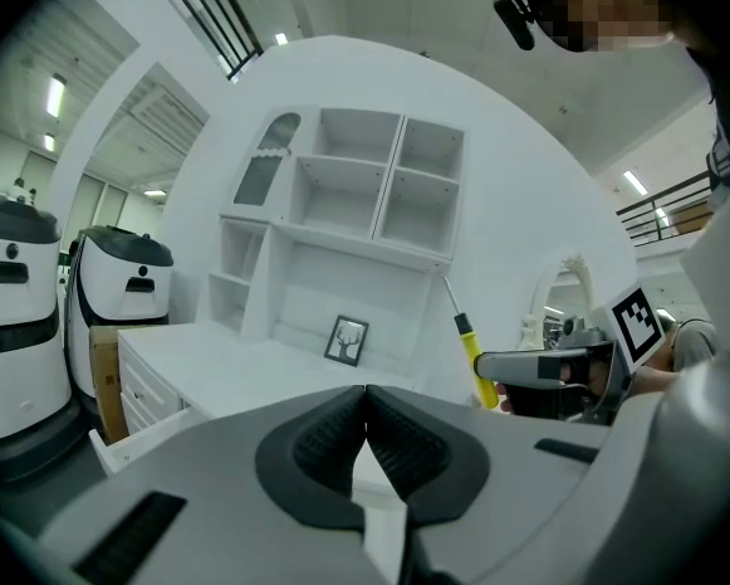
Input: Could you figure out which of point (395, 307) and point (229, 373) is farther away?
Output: point (395, 307)
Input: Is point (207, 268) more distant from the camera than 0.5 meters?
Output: yes
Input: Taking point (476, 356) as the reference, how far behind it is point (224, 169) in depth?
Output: about 0.860 meters
